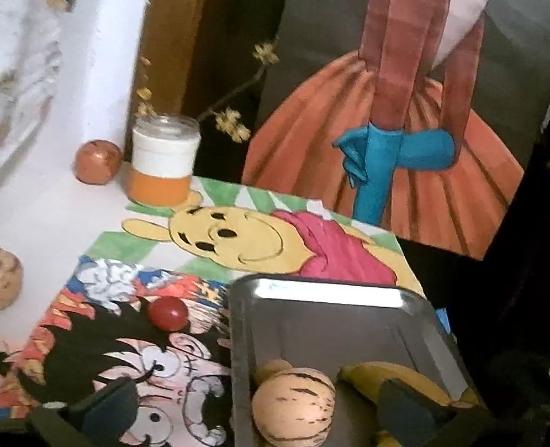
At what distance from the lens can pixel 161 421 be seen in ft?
0.76

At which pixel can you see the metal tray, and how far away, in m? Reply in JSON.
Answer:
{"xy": [426, 337], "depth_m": 0.366}

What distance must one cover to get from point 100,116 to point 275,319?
1.368 feet

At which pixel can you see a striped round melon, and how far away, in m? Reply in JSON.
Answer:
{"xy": [293, 409], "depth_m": 0.215}

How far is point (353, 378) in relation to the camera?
11.41 inches

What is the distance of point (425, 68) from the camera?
2.399 feet

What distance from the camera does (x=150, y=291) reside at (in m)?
0.35

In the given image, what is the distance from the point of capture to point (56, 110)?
463 mm

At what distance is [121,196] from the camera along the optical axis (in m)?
0.52

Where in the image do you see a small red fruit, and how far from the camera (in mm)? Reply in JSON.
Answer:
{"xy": [169, 313], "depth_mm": 304}

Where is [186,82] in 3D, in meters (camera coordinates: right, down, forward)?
(-0.123, -0.204, 0.550)

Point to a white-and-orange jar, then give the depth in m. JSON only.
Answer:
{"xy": [164, 168], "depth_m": 0.481}

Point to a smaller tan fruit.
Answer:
(269,370)

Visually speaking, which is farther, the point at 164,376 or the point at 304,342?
the point at 304,342

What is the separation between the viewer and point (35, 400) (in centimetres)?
21.1

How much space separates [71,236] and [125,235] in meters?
0.06

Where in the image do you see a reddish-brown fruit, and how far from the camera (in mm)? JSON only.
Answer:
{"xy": [97, 161], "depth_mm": 505}

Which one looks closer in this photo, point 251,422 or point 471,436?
point 471,436

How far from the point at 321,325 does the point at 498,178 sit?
2.224 feet

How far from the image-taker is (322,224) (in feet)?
1.86

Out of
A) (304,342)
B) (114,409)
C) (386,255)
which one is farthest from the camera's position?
(386,255)

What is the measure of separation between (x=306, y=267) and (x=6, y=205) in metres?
0.35

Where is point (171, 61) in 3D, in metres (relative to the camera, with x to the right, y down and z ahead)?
(-0.141, -0.232, 0.531)
